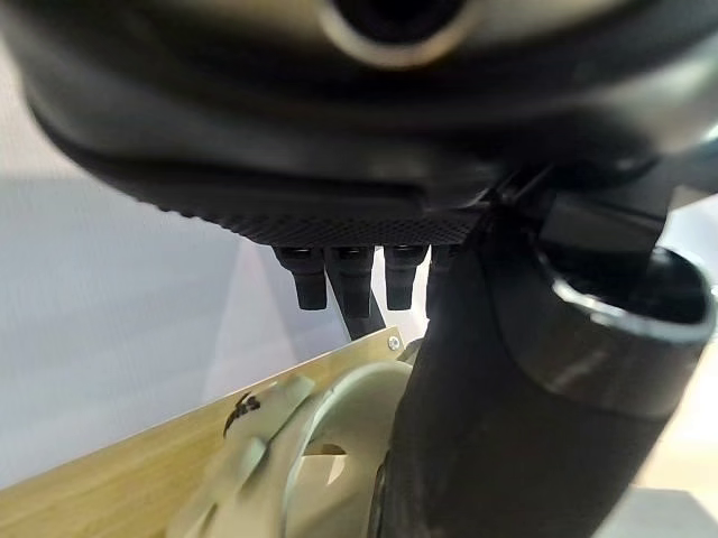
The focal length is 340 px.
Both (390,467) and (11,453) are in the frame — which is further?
(11,453)

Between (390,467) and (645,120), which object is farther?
(390,467)

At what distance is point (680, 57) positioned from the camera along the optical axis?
4.1 centimetres

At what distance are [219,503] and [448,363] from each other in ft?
0.206

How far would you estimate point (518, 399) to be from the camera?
0.059m

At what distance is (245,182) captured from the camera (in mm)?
62

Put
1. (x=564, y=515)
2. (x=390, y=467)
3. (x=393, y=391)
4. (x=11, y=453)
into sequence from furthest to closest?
(x=11, y=453), (x=393, y=391), (x=390, y=467), (x=564, y=515)

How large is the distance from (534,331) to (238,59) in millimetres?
58

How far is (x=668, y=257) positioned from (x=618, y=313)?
0.018 m

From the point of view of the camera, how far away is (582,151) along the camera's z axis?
53 mm

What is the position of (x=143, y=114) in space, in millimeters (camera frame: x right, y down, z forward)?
(-33, -25, 49)

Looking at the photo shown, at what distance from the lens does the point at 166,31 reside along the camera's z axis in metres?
0.040

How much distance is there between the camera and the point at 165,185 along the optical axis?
61mm

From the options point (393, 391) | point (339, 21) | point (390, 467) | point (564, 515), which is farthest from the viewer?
point (393, 391)

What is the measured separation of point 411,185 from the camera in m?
0.062

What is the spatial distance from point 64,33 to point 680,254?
95 mm

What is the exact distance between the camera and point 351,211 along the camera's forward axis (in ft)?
0.225

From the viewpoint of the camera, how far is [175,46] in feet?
0.136

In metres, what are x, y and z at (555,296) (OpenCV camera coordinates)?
(0.029, 0.002, 0.054)

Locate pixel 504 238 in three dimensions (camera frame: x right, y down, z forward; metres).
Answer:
(0.024, -0.009, 0.062)

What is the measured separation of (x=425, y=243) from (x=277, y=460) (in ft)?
0.219

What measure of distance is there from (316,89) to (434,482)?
0.250 feet
